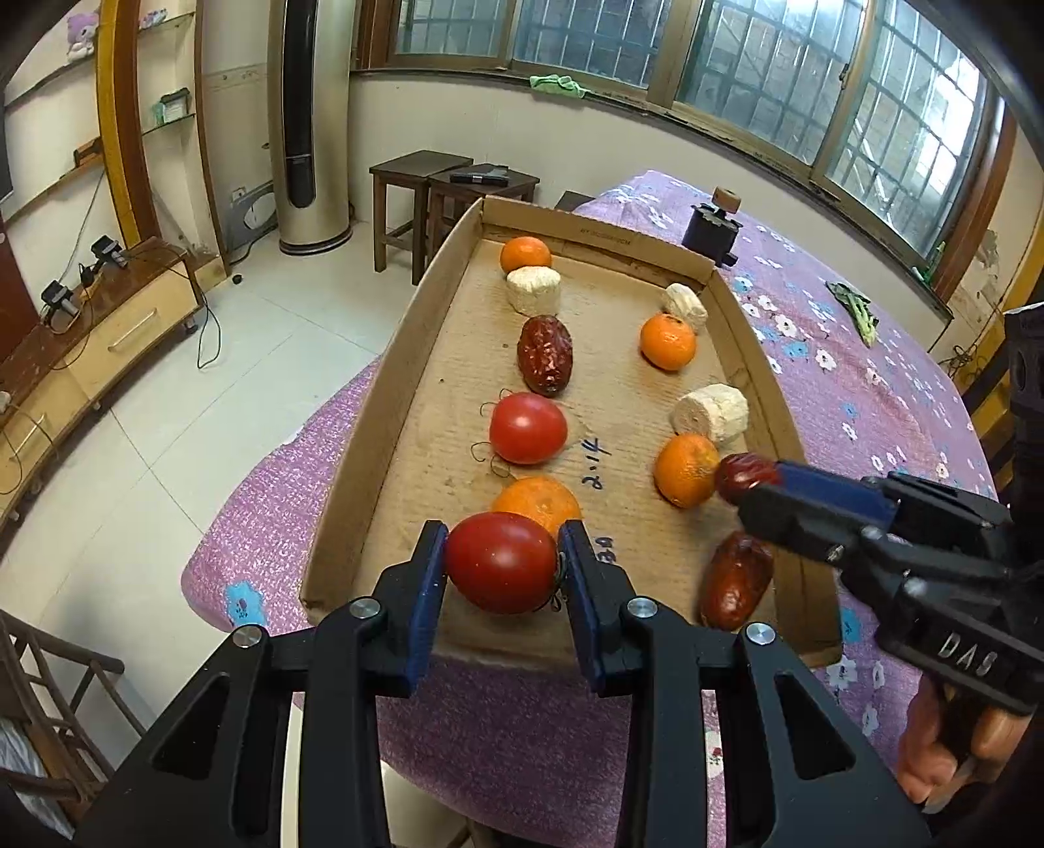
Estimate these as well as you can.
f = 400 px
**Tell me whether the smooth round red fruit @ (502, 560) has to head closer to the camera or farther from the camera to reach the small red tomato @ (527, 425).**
farther

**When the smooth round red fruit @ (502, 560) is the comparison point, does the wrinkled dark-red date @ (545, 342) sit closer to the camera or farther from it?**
farther

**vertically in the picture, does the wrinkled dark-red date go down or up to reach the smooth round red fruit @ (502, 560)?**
down

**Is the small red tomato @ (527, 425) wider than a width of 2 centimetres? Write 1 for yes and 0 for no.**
1

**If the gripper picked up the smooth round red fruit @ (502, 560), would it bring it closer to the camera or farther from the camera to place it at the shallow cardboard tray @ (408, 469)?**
farther

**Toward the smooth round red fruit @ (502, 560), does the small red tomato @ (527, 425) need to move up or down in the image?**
down

